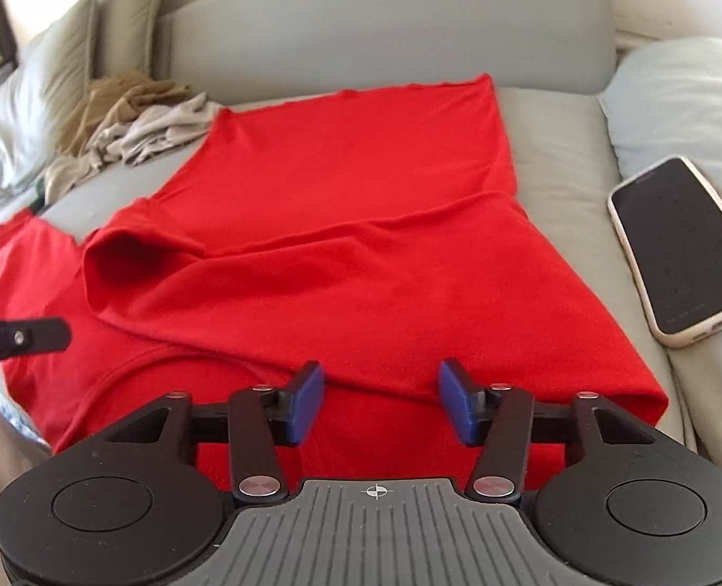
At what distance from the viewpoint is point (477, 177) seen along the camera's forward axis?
0.969 feet

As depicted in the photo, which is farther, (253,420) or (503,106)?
(503,106)

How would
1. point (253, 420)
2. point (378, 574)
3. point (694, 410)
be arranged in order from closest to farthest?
point (378, 574) → point (253, 420) → point (694, 410)

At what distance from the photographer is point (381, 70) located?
53.3 cm

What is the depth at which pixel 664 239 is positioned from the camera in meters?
0.20

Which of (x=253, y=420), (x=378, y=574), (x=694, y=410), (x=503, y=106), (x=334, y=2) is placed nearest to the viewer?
(x=378, y=574)

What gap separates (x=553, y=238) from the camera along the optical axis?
0.24 meters

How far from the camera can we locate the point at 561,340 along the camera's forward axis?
5.85 inches

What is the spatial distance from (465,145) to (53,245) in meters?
0.43

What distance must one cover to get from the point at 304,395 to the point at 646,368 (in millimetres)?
130

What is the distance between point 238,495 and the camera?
5.6cm

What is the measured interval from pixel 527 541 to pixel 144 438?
7.9 centimetres

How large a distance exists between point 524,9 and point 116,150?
67.3cm

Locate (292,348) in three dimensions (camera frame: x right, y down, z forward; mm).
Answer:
(-32, 26, 180)

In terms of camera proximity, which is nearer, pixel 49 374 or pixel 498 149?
pixel 49 374

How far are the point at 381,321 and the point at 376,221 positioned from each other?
3.15 inches

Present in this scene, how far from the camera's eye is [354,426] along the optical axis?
152 millimetres

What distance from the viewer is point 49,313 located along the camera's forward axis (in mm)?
228

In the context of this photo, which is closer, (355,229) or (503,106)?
(355,229)

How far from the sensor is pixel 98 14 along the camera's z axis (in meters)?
0.59

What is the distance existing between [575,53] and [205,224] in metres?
0.51

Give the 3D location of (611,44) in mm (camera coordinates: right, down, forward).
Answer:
(345, -346, 388)

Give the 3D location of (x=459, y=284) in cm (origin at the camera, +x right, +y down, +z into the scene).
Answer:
(4.8, -0.4, 19.2)
